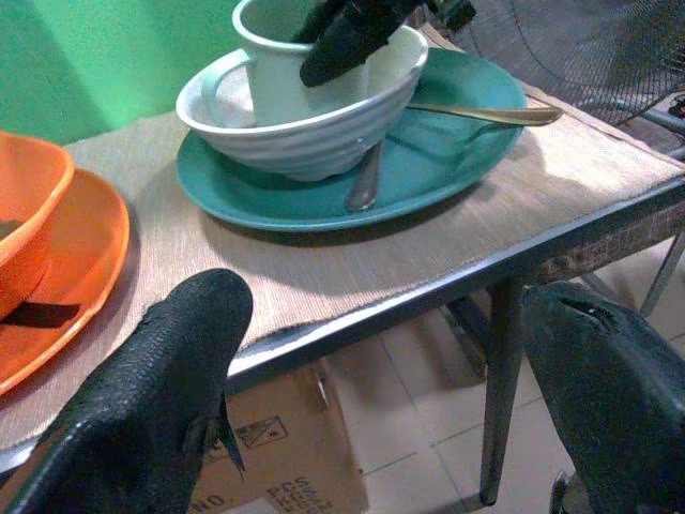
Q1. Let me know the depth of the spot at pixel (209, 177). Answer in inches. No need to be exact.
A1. 11in

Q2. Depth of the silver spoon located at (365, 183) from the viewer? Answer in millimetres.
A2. 260mm

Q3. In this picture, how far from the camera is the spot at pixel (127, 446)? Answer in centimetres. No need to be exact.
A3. 6cm

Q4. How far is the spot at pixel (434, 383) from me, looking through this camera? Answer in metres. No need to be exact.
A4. 0.85m

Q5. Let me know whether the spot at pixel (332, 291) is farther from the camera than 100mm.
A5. Yep

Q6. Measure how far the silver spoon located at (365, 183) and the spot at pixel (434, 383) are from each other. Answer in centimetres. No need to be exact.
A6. 68cm

